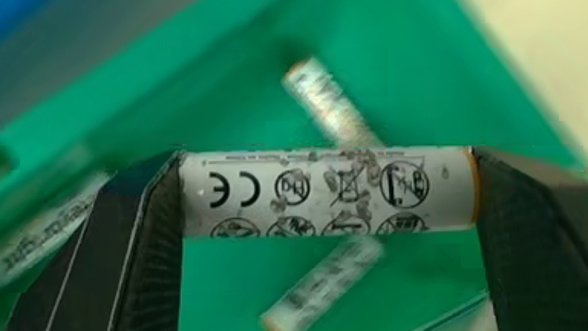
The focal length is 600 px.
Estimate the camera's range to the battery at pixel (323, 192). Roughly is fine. 10 centimeters
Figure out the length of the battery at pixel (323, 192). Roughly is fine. 5 centimeters
